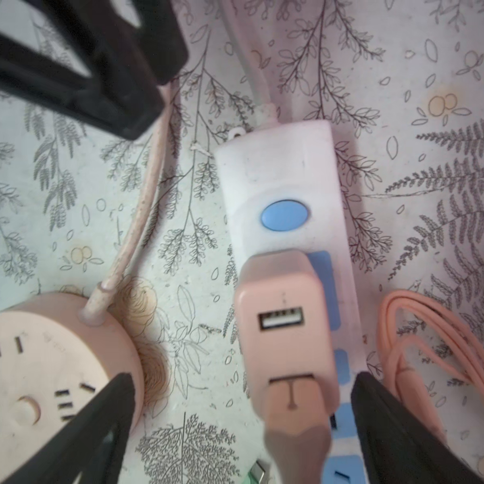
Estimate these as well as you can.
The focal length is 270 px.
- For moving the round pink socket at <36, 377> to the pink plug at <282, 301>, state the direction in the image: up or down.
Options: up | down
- up
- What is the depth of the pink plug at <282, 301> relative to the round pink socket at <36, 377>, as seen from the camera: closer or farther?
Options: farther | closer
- closer
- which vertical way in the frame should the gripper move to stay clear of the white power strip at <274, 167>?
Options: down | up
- down
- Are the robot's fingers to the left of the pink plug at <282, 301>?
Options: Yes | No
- Yes
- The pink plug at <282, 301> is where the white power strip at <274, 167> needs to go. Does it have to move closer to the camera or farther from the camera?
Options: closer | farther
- closer
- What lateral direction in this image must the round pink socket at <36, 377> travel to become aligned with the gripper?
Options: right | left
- right
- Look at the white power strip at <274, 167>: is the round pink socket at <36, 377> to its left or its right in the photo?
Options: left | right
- left
